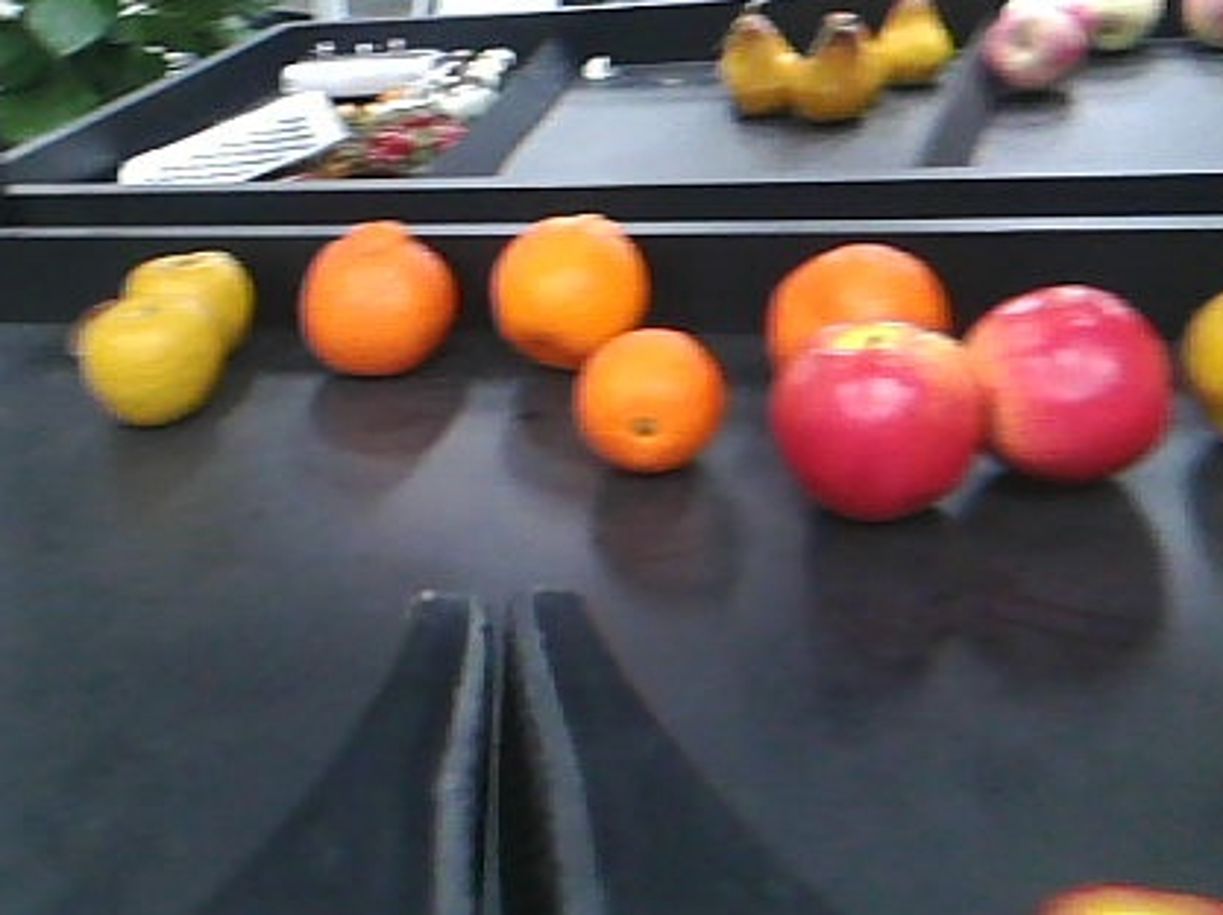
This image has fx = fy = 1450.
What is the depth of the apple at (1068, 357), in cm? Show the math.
True span: about 9.3 cm
Opposite edges: (1050, 285), (1099, 476)
Span in pixels = sqrt((1099 - 1050)^2 + (476 - 285)^2) = 197 px
Depth = focal length * true span / span in pixels = 1450 * 9.3 / 197 = 68.5 cm
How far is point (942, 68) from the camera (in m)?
1.493
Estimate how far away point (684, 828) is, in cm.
8.3
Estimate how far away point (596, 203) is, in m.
1.048
